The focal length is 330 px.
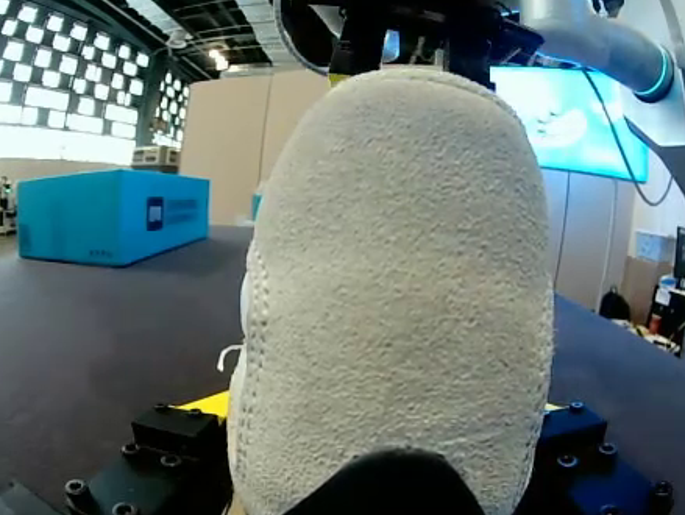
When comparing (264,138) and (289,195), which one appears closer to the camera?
(289,195)

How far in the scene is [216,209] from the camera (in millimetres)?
2546

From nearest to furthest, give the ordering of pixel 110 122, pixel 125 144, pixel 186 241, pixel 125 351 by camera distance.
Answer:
pixel 125 351
pixel 186 241
pixel 110 122
pixel 125 144

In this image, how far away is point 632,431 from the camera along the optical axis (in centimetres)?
11.0

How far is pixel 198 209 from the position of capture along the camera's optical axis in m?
0.688

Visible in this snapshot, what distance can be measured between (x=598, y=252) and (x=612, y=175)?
3.490 ft

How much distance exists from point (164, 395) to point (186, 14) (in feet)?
21.202

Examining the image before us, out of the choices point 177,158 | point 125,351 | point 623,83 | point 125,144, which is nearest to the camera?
point 125,351

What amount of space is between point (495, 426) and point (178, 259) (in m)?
0.529

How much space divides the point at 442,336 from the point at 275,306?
28 millimetres

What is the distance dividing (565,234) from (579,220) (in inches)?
6.81

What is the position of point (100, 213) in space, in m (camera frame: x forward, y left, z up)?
(0.388, 0.359, 0.066)

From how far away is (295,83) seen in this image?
2.261 metres

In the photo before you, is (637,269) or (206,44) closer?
(637,269)

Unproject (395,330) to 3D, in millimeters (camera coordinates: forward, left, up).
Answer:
(50, -8, -11)

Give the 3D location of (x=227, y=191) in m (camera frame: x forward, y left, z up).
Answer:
(2.501, 0.930, 0.529)

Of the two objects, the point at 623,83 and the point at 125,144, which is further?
the point at 125,144

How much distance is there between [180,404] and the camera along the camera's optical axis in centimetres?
14.7

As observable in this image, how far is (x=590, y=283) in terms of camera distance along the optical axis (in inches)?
83.53

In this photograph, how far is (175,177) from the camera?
555mm

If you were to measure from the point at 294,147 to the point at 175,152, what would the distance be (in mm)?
4331

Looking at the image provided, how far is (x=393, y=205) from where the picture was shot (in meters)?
0.054

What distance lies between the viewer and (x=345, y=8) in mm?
139
